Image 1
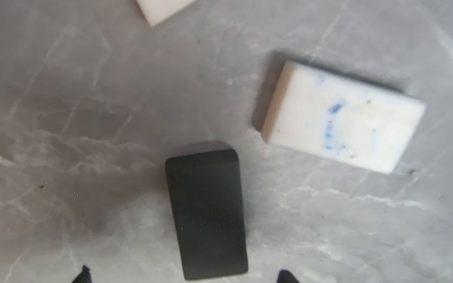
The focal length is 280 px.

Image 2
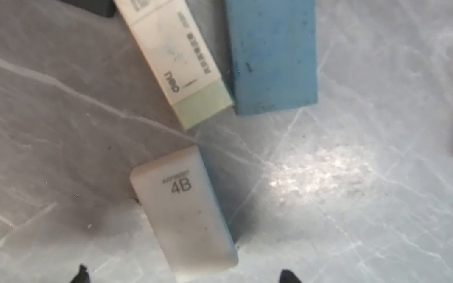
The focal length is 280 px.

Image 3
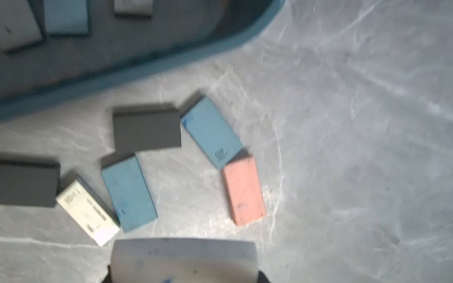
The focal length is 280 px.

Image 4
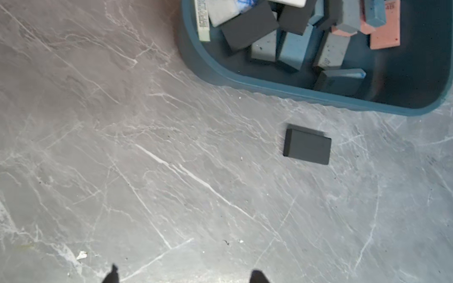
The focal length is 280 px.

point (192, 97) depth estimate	250 mm.
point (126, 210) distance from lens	228 mm.
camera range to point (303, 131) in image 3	235 mm.
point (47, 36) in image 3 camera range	161 mm.
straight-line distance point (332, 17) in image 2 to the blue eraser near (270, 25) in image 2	24 mm.
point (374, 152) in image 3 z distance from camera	260 mm.
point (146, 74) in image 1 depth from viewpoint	88 mm.
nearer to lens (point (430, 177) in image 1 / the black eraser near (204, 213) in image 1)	The black eraser near (204, 213) in image 1.
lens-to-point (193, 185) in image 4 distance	250 mm.
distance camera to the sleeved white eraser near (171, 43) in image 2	77 mm.
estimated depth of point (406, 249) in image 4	340 mm.
